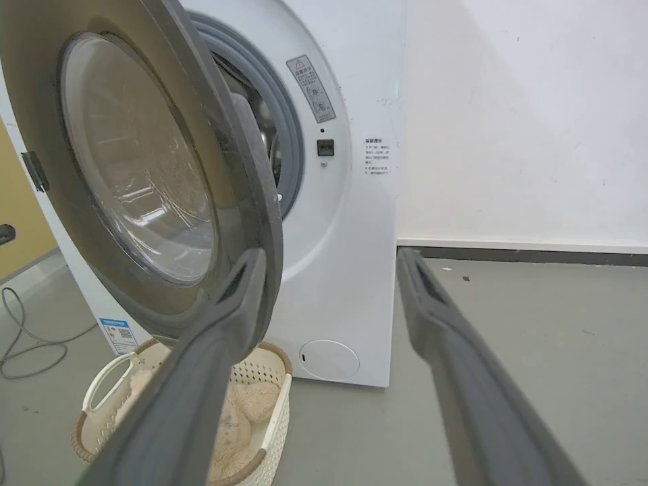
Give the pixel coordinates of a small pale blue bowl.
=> No small pale blue bowl in this image.
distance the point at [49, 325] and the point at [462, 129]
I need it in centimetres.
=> 124.4 centimetres.
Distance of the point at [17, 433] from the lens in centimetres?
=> 62.4 centimetres.
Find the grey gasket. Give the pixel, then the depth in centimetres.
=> [293, 133], 43.8 centimetres
